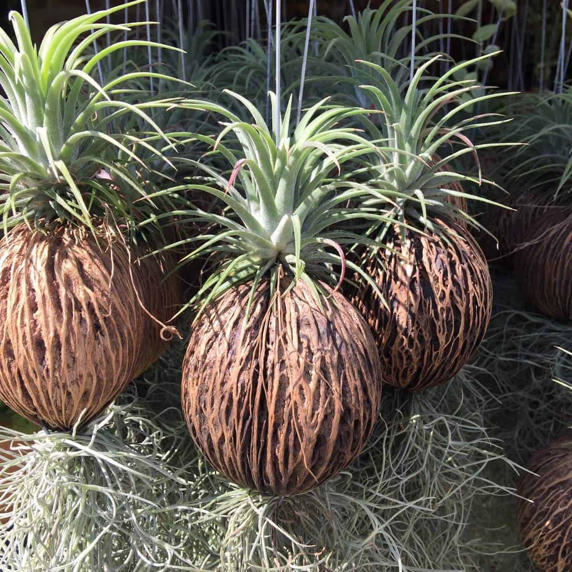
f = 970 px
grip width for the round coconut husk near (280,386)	8.1 cm.
